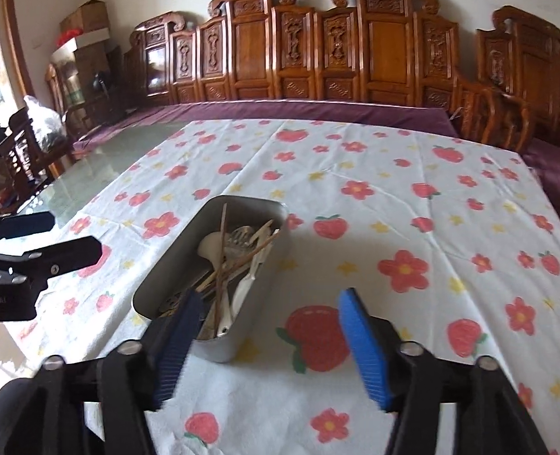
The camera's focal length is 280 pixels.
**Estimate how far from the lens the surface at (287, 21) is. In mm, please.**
1122

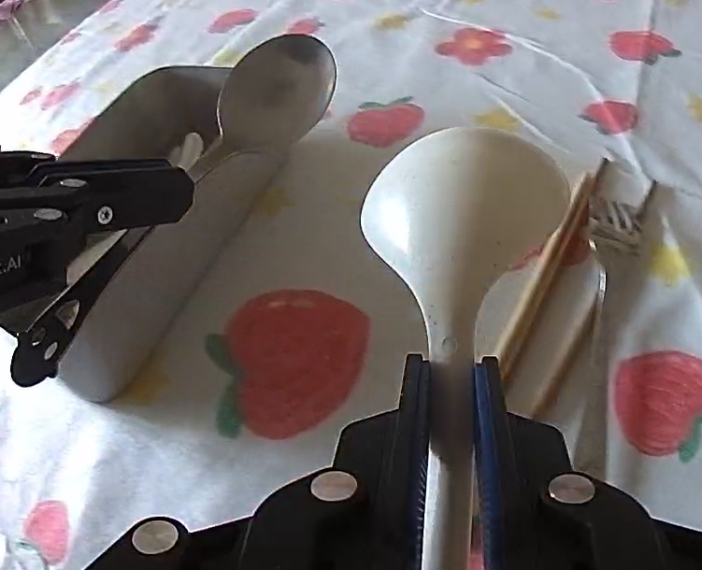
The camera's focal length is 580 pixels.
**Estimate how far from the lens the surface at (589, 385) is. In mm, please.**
219

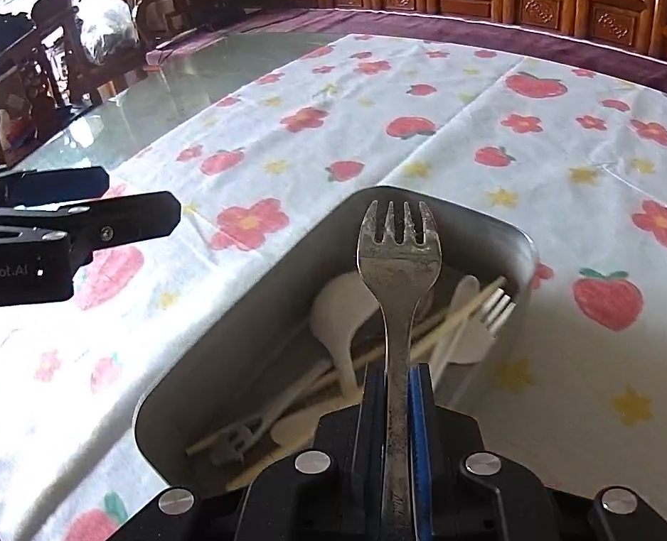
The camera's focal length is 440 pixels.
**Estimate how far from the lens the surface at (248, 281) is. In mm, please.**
310

